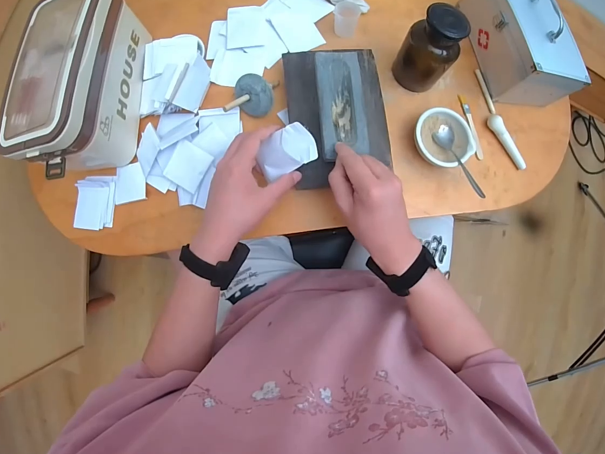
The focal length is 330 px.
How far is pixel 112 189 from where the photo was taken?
507mm

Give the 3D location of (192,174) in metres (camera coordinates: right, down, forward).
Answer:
(-0.168, -0.083, 0.487)

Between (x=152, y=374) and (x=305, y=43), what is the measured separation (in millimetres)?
562

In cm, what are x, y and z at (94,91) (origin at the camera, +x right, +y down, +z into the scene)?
(-27.5, -19.2, 35.6)

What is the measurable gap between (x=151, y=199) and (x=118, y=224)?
0.075 m

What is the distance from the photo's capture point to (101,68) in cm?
36.5

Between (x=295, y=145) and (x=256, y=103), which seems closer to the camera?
(x=295, y=145)

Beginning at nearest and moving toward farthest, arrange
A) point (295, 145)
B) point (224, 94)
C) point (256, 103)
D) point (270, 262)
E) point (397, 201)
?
point (397, 201) < point (295, 145) < point (256, 103) < point (224, 94) < point (270, 262)

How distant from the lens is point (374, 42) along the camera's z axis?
0.515 m

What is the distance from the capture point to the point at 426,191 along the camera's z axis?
1.674ft

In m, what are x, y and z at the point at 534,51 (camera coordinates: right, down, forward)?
(0.350, -0.277, 0.359)

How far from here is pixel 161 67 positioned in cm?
46.8

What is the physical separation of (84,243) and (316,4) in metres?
0.601

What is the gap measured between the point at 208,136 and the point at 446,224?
460 millimetres

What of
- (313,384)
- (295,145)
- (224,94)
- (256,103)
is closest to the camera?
(313,384)

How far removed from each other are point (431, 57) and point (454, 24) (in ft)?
0.247

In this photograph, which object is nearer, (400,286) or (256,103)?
(400,286)

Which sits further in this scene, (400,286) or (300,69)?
(300,69)

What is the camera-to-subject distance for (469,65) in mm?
507

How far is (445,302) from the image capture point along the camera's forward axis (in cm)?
37.8

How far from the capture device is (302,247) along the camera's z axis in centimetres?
71.0

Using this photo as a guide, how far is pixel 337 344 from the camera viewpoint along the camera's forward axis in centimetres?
36.9

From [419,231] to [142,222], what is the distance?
1.577ft
